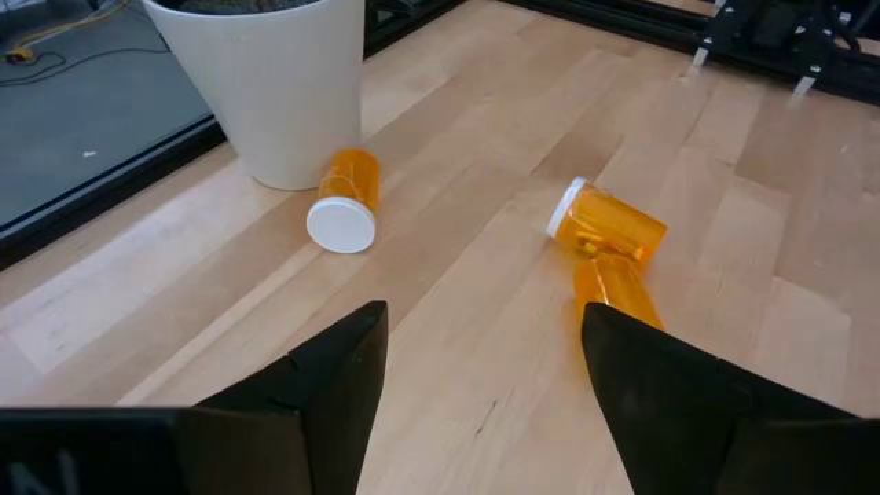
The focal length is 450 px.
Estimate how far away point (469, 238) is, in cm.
32.5
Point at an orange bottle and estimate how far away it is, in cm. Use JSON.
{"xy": [340, 220], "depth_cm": 29.2}
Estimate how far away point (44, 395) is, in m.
0.240
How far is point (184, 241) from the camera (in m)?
0.316
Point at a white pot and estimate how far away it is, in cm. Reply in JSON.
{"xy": [270, 63], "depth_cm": 26.3}
